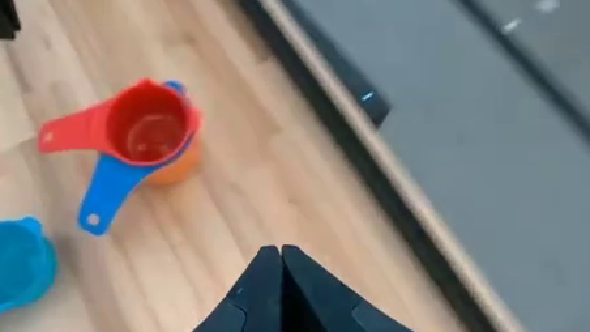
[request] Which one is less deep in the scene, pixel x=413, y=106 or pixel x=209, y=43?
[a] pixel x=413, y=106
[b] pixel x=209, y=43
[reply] [b] pixel x=209, y=43
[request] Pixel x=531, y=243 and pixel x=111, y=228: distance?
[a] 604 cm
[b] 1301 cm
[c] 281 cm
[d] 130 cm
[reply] [d] 130 cm
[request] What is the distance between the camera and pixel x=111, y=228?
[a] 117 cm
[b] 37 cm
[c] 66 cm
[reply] [b] 37 cm
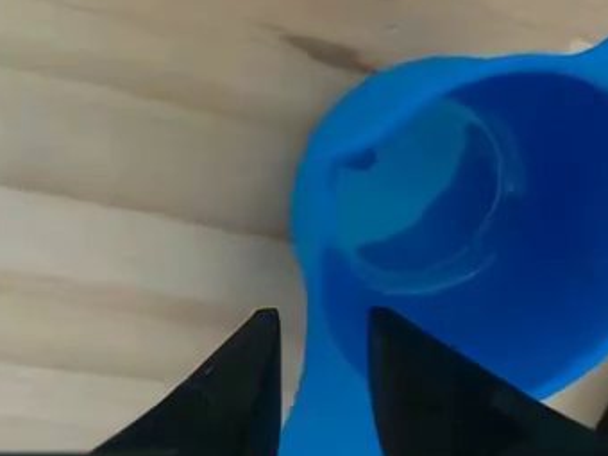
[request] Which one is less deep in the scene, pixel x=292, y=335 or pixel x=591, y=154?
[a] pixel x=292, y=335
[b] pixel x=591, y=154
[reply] [b] pixel x=591, y=154
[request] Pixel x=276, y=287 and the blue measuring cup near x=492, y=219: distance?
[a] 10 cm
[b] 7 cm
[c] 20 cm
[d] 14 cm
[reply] [b] 7 cm
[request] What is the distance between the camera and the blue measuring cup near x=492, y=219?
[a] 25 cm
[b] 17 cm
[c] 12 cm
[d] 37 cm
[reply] [b] 17 cm
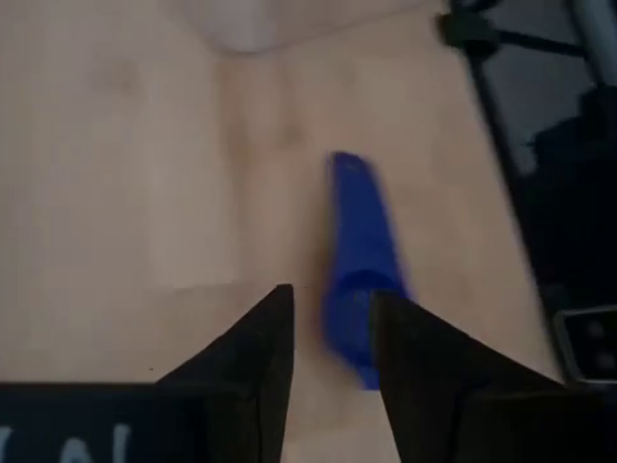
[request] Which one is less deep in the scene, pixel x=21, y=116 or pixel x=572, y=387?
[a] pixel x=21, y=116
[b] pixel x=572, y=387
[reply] [a] pixel x=21, y=116
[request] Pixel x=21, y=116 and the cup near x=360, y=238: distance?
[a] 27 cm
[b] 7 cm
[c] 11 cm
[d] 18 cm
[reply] [d] 18 cm
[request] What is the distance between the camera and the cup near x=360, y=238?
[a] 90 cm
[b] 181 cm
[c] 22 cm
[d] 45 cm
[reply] [c] 22 cm
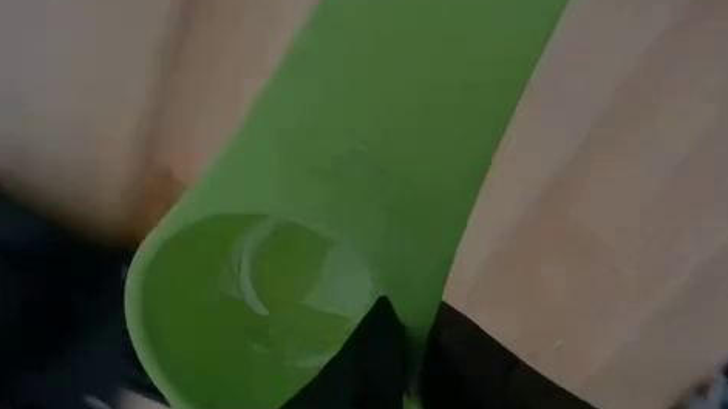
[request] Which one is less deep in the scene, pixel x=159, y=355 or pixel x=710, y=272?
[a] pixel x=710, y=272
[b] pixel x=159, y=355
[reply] [b] pixel x=159, y=355
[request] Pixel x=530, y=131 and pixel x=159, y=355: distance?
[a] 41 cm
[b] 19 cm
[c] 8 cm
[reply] [b] 19 cm
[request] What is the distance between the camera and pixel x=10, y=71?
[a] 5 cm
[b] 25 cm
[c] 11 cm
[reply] [b] 25 cm
